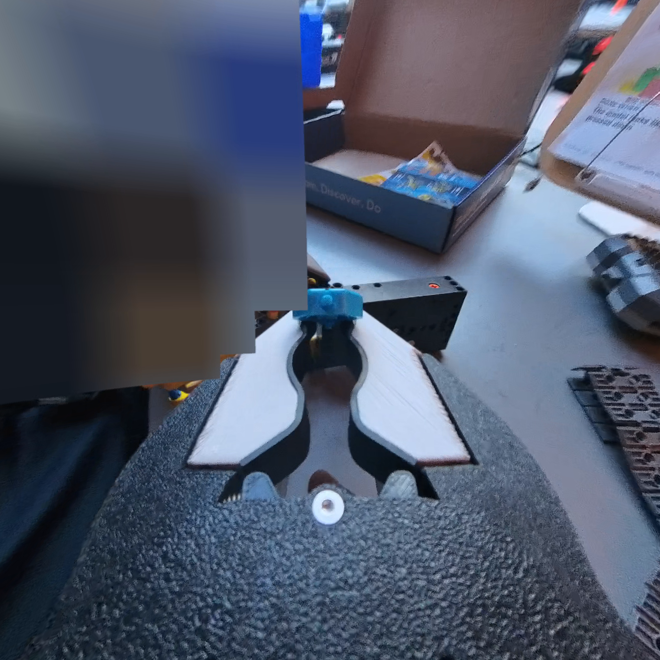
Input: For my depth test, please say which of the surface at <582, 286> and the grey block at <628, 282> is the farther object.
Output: The surface at <582, 286>, I'd say.
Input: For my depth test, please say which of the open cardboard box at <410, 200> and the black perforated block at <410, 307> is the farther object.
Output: The open cardboard box, I'd say.
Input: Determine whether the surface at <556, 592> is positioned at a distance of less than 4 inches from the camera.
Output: Yes.
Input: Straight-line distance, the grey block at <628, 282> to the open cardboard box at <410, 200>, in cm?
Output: 19.8 centimeters
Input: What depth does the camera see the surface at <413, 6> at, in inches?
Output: Around 16.7 inches.
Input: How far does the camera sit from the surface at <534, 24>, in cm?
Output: Its depth is about 34.7 centimeters.
